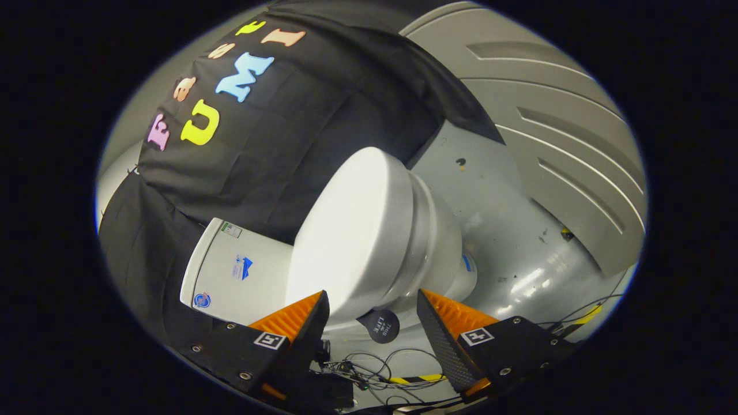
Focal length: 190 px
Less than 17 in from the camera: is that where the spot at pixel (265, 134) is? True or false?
false

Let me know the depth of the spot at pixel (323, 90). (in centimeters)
About 74.1 cm.

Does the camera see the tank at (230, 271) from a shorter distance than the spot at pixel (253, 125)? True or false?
true

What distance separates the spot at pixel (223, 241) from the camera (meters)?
0.427 m, roughly.

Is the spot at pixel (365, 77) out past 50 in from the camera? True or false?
false

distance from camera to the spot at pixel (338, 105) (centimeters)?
Roughly 80.5 cm.

